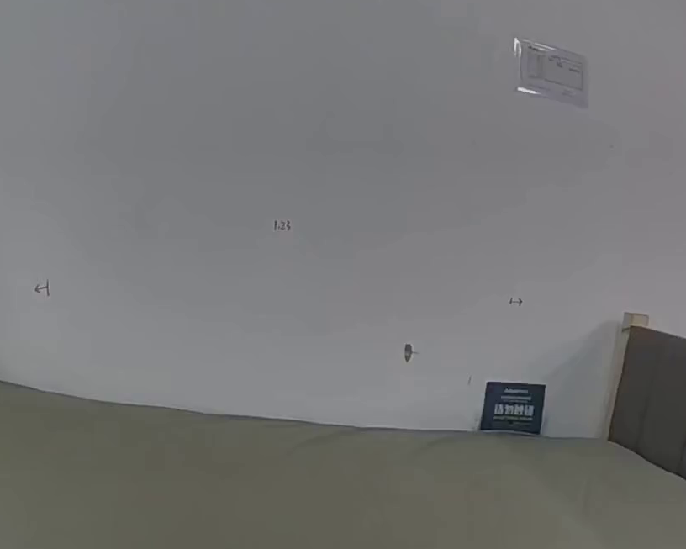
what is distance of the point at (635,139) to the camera approx. 117.4 centimetres
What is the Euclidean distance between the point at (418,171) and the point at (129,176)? approx. 70.9 centimetres
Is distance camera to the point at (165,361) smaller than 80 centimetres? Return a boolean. false
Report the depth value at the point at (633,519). approx. 63.2 centimetres
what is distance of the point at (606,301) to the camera approx. 118.4 centimetres
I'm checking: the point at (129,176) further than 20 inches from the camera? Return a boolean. true
